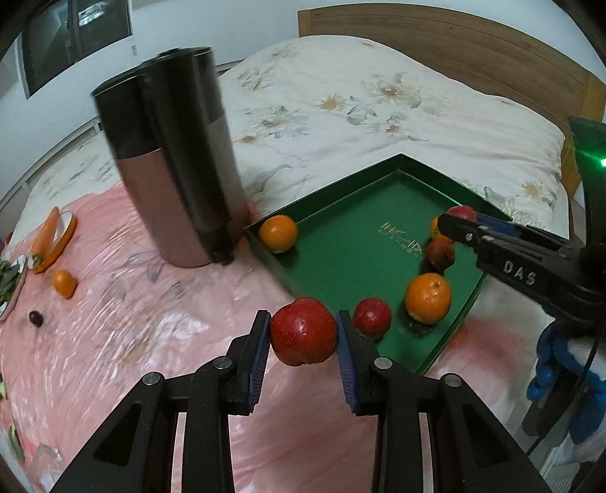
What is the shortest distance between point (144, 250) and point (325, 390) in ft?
0.952

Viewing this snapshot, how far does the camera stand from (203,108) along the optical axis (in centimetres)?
12.6

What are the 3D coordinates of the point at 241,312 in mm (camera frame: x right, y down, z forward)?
(-57, 60, 211)

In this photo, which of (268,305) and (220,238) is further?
(220,238)

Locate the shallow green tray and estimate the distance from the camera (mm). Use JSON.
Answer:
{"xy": [339, 242], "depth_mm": 271}

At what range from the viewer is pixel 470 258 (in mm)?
244

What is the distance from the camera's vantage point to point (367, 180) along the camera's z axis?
0.343m

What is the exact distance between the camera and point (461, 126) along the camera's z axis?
1.501ft

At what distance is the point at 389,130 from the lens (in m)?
0.472

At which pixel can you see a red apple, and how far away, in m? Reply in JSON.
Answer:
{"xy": [303, 331], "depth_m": 0.097}

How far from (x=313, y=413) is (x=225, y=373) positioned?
0.361ft

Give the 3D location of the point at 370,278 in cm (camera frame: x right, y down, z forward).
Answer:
(6.8, 3.2, 23.4)

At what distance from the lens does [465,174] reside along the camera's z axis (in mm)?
359

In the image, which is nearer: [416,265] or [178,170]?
[178,170]

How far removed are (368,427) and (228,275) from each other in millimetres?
199

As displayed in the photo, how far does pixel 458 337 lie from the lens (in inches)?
6.85

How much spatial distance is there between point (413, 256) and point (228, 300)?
204 mm

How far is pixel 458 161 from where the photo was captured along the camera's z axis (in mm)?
390

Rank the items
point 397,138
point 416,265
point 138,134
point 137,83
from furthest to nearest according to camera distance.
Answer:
1. point 397,138
2. point 416,265
3. point 138,134
4. point 137,83
